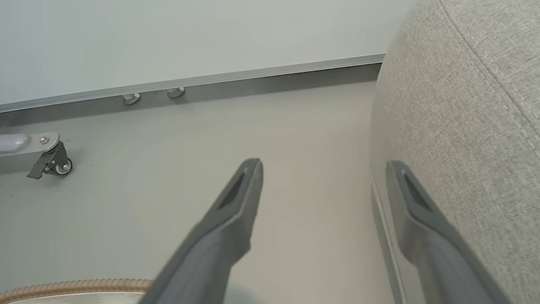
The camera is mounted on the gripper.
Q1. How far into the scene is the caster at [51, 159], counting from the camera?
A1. 59.7 cm or so.

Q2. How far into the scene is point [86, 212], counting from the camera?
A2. 57.2 cm or so.

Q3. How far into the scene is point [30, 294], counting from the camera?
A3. 33.4 cm or so.

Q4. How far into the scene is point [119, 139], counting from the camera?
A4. 67.1 cm or so.

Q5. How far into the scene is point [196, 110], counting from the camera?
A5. 67.9 cm or so.

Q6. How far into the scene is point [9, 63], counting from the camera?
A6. 60.9 cm or so.

